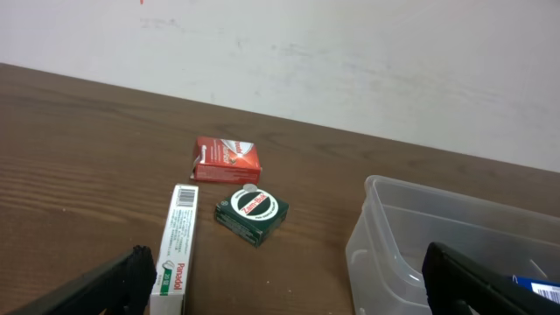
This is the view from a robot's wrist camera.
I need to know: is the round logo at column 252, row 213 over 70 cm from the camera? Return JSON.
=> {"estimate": false}
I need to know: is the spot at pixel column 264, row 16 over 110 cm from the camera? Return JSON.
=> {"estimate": false}
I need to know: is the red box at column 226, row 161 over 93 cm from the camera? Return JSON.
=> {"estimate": false}
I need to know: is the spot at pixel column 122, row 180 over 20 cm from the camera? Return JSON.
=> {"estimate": true}
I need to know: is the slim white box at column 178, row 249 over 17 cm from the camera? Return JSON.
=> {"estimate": true}
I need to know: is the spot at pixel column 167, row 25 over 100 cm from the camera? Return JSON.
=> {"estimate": false}
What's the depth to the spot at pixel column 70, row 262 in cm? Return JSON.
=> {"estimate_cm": 24.9}
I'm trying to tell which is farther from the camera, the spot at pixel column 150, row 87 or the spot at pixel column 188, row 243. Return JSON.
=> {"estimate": "spot at pixel column 150, row 87"}
